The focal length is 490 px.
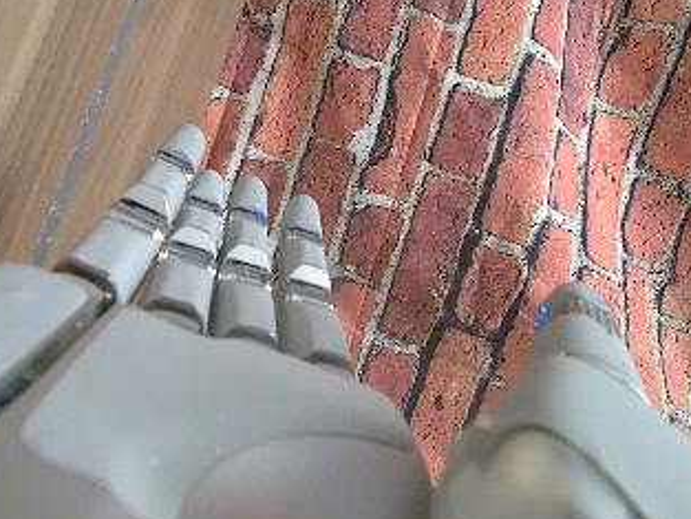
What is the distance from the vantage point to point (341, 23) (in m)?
0.554

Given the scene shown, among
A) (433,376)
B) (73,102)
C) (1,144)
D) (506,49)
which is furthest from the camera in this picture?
(433,376)

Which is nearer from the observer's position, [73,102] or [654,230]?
[73,102]

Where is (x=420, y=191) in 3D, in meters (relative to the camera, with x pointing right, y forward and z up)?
(0.081, 0.561, 0.073)

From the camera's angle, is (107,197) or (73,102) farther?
(107,197)

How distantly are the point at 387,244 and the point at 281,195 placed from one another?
13.5cm

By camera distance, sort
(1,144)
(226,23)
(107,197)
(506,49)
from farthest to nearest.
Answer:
(506,49) → (226,23) → (107,197) → (1,144)

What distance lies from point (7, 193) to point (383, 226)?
1.332ft

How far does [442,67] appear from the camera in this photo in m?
0.551

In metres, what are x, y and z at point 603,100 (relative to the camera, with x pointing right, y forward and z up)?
(0.315, 0.632, 0.184)

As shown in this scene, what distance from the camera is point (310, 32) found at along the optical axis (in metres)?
0.560

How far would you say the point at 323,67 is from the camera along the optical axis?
55.8 centimetres

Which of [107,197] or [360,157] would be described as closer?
[107,197]

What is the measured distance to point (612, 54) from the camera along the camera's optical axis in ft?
2.049

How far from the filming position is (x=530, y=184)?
556mm

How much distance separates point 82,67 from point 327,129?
1.129ft

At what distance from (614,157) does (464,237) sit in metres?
0.228

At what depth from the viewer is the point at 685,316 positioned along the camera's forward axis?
2.127ft

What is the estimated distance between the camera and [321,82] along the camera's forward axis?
560 millimetres

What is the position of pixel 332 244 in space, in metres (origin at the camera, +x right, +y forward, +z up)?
(-0.019, 0.578, 0.018)

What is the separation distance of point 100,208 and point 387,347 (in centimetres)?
37.7

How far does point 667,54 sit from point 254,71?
0.489 metres

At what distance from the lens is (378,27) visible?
55.2 centimetres
